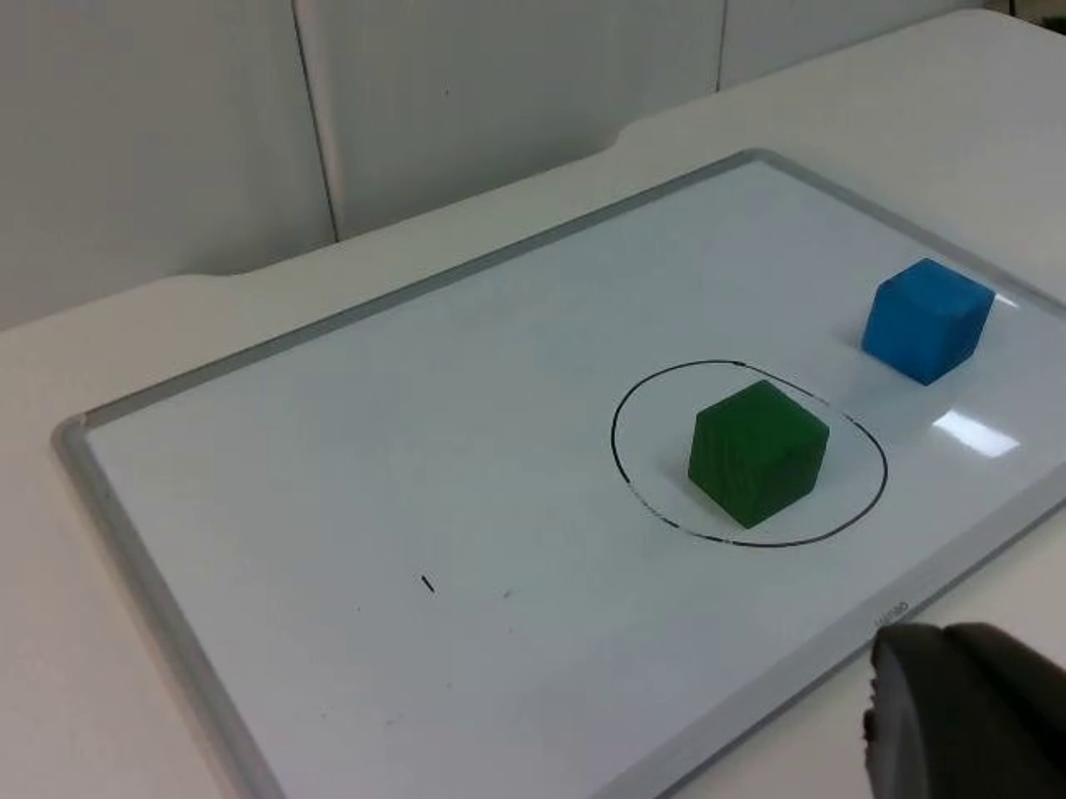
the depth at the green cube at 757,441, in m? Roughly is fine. The green cube at 757,441 sits about 0.51 m away.
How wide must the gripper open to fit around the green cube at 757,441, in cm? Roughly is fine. I'd put it at 7 cm.
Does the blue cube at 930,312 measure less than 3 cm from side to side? No.
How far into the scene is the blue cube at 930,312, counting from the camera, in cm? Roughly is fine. It's roughly 59 cm from the lens.
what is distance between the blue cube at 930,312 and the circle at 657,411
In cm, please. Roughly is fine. Roughly 16 cm.
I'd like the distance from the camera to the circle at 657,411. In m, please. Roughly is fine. Roughly 0.60 m from the viewpoint.
